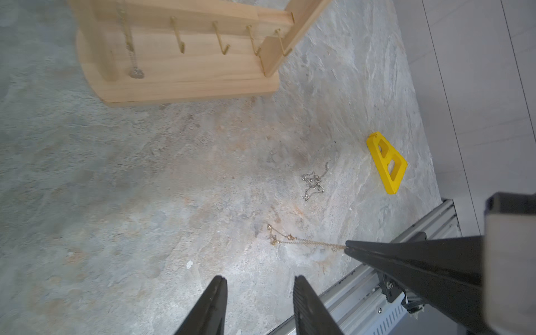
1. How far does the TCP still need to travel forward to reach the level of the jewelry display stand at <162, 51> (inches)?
around 7.9 in
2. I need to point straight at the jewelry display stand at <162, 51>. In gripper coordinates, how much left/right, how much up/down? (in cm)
left: 11.6 cm, up: 11.1 cm
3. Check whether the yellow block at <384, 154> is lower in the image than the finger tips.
no
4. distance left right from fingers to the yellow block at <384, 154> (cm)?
right: 27.8 cm
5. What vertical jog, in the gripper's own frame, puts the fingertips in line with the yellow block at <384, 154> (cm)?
down: 6.1 cm
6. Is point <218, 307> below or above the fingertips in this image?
below
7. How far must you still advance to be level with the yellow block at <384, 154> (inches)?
around 13.0 in
